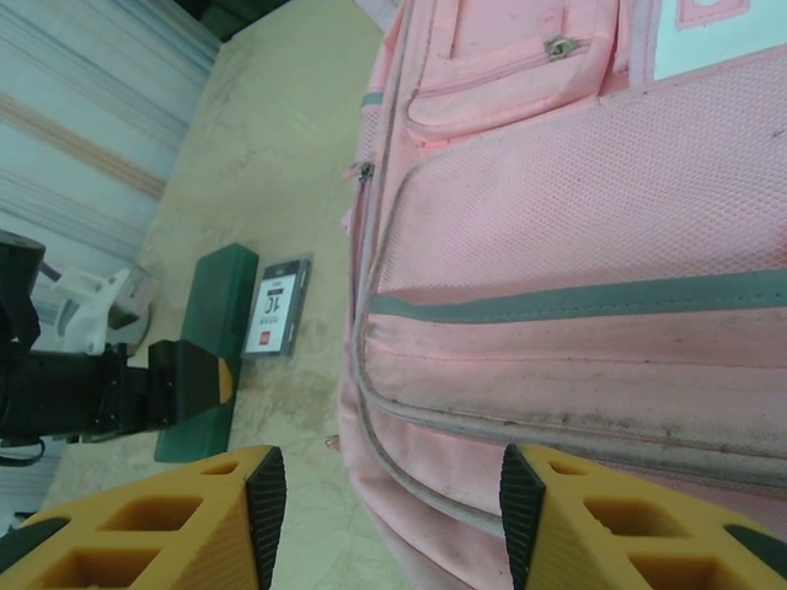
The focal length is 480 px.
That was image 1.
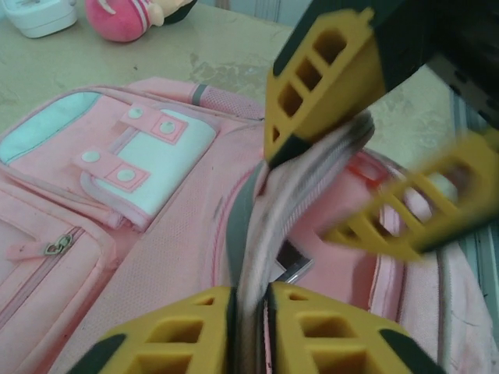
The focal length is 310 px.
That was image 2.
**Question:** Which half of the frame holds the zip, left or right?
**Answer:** left

